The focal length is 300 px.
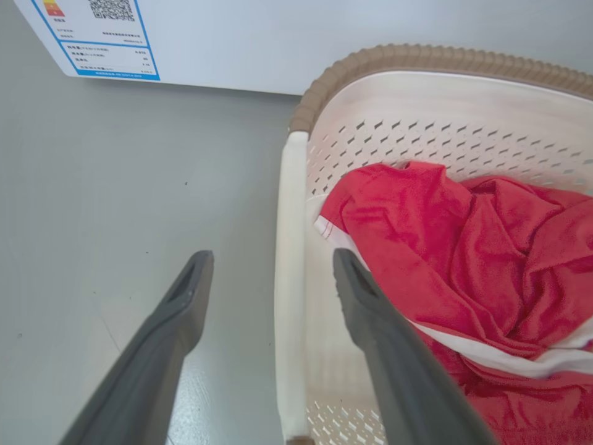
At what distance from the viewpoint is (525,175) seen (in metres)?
0.258

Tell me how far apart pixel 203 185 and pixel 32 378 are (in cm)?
21.7

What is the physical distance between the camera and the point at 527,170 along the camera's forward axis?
25.5 cm

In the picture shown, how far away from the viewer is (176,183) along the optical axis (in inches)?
11.36

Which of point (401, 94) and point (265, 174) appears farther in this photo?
point (265, 174)

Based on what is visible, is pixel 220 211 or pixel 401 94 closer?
pixel 401 94

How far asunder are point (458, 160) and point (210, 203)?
218mm

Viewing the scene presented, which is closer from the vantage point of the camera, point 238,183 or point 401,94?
point 401,94

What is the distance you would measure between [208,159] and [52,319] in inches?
7.78

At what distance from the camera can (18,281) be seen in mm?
243

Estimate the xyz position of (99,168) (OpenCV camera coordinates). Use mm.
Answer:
(-187, -52, 279)

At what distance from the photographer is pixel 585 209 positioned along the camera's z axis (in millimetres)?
236

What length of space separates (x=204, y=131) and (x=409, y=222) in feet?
0.694

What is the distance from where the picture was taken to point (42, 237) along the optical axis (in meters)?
0.255

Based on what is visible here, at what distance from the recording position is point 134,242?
0.268 metres

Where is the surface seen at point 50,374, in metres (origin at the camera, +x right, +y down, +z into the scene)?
(-0.202, 0.125, 0.227)

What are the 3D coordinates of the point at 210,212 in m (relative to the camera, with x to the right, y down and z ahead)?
(-0.082, -0.009, 0.286)

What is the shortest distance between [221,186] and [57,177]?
0.153 m

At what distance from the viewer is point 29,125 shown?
10.92 inches

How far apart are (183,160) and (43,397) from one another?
235 millimetres

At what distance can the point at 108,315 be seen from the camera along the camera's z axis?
0.809 ft
